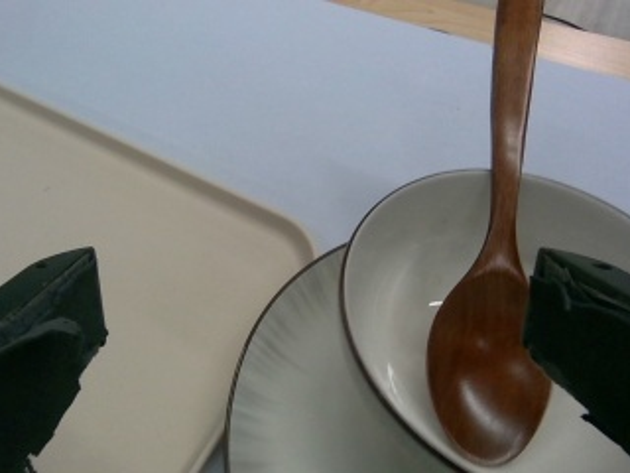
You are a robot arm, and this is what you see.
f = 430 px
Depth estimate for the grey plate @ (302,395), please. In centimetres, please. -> 18.1 centimetres.
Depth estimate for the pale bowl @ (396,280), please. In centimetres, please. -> 18.0 centimetres.
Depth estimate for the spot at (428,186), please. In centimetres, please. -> 17.1 centimetres.
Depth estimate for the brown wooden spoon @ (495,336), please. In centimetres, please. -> 16.4 centimetres.
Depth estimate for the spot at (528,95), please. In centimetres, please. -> 17.2 centimetres.
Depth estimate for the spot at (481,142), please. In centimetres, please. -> 29.0 centimetres.
